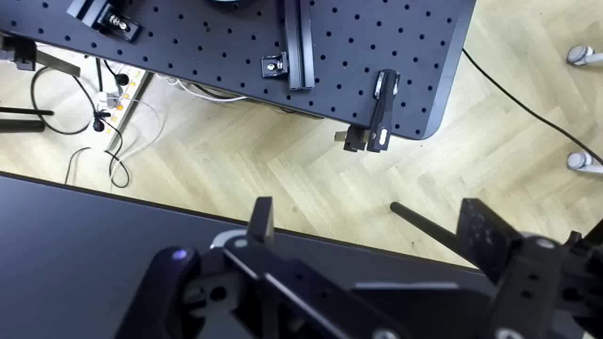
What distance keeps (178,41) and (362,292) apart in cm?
42.3

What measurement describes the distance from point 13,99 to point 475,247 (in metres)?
1.493

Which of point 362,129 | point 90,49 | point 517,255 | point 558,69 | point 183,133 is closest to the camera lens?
point 517,255

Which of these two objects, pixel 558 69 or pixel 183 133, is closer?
pixel 183 133

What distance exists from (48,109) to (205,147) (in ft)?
1.760

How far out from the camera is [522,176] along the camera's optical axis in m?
1.363

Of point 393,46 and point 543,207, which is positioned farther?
point 543,207

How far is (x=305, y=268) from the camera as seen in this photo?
0.095 meters

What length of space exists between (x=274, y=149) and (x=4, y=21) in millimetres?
892

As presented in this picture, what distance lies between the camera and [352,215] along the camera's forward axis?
4.309 ft

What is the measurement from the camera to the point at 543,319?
0.076 m

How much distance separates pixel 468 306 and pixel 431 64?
439 mm

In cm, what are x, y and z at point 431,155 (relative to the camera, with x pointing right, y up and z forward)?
(49.2, 6.1, 132.2)

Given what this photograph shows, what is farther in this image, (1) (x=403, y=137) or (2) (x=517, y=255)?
(1) (x=403, y=137)

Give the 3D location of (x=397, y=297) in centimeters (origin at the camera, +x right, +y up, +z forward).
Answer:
(2.5, -3.4, 9.3)

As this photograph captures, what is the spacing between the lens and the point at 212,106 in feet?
4.029

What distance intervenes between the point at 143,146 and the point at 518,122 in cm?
140.7

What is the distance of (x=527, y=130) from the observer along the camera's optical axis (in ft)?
4.414

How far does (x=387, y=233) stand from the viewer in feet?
4.379

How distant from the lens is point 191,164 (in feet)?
4.065

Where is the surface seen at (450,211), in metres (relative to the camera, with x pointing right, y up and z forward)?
(0.576, -0.156, 1.351)

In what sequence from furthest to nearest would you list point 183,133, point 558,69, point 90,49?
point 558,69 > point 183,133 > point 90,49

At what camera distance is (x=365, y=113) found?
1.523 ft
